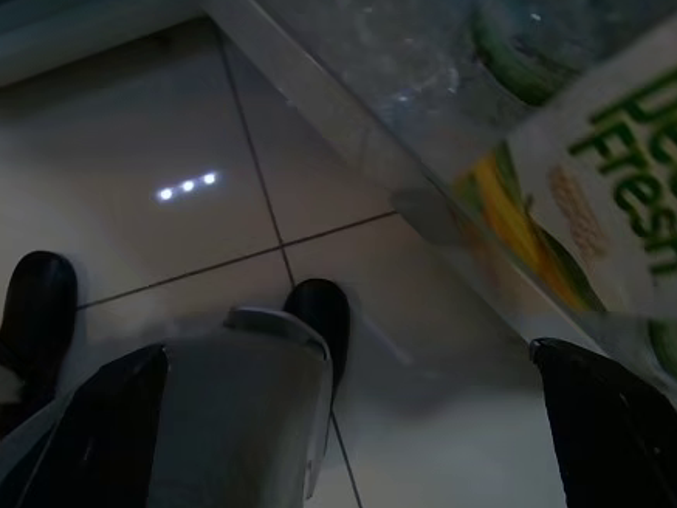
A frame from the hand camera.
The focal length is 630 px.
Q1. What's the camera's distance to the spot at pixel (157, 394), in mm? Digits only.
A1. 110

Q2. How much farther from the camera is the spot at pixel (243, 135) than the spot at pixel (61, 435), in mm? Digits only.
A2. 597

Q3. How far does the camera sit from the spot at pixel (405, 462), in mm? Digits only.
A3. 647

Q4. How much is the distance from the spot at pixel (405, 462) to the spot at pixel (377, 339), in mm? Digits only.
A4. 127

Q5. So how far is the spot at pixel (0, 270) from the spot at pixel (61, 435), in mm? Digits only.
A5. 673

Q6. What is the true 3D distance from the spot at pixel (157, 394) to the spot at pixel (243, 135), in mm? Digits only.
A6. 591

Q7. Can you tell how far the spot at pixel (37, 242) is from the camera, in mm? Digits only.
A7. 667

